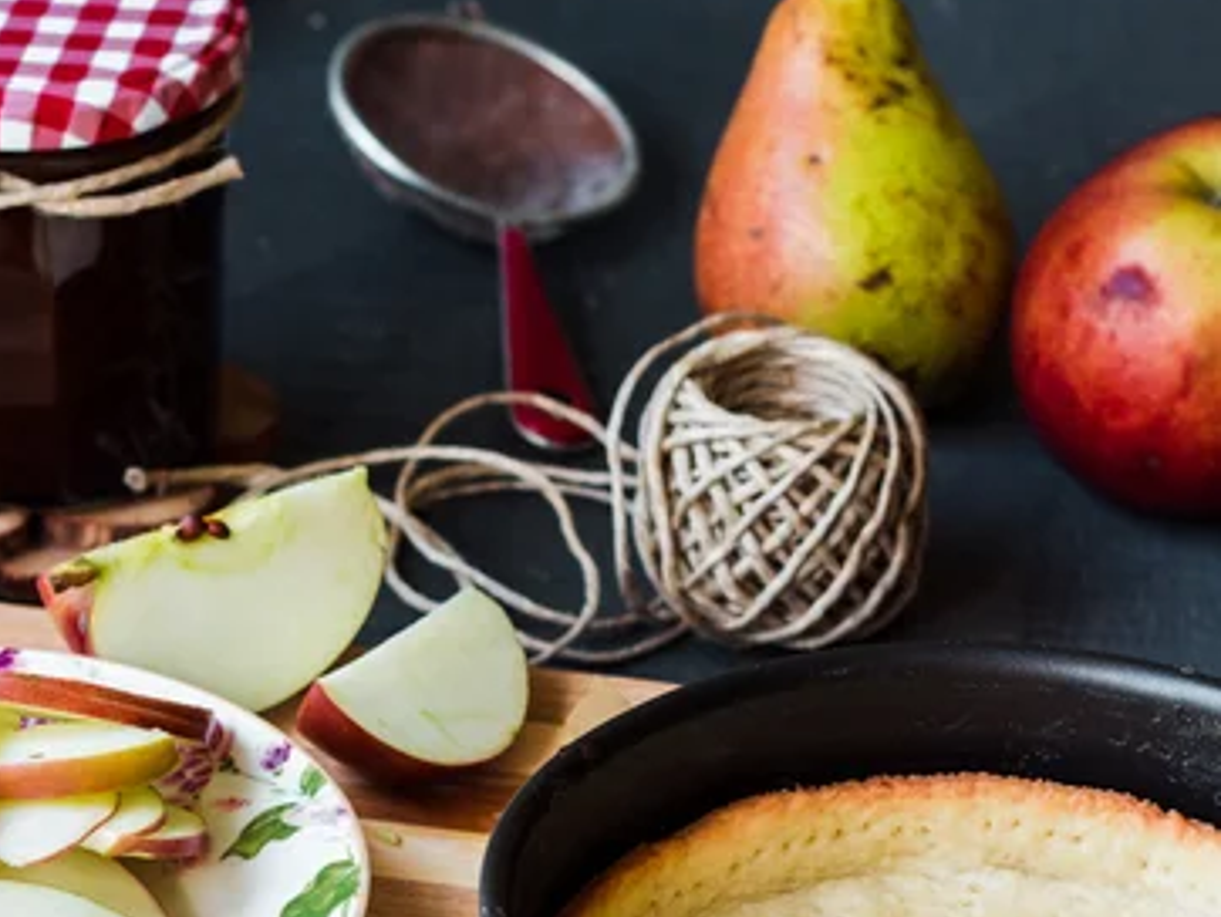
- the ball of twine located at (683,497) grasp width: 6 cm.
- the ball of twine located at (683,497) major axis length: 16 cm.
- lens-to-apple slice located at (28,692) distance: 81 cm.
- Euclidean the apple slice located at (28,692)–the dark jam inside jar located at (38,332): 13 cm.
